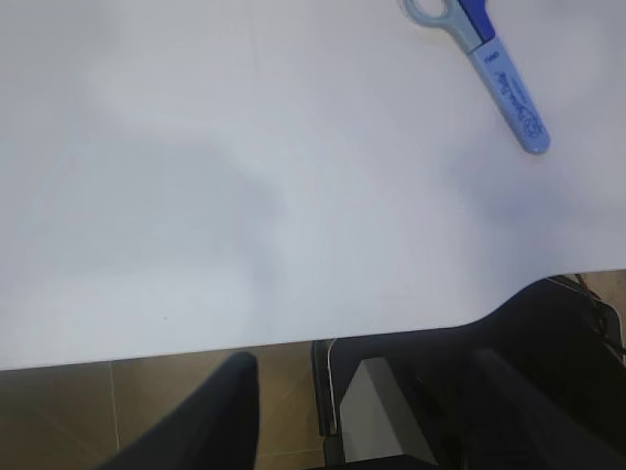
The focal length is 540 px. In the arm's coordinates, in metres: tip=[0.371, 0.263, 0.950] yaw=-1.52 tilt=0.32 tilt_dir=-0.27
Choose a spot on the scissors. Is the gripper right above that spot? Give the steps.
Scissors: at (465, 21)
Where the gripper would land: (323, 282)
Offset right in the image ~ 0.076 m
Offset up in the image ~ 0.143 m
Image right, in the arm's axes = (cos(yaw), sin(yaw)) = (cos(-1.52), sin(-1.52)) = (0.051, -0.999)
Image up, in the arm's axes = (-sin(yaw), cos(yaw)) = (0.999, 0.051)
Move = offset right * image right + offset up * image up = 0.076 * (0.051, -0.999) + 0.143 * (0.999, 0.051) = (0.147, -0.069) m
Goal = tip + move = (0.371, 0.263) + (0.147, -0.069) = (0.518, 0.194) m
Length of the move = sqrt(0.147**2 + (-0.069)**2) = 0.162 m
Lined up (within 0.02 m)? 0.162 >= 0.02, so no
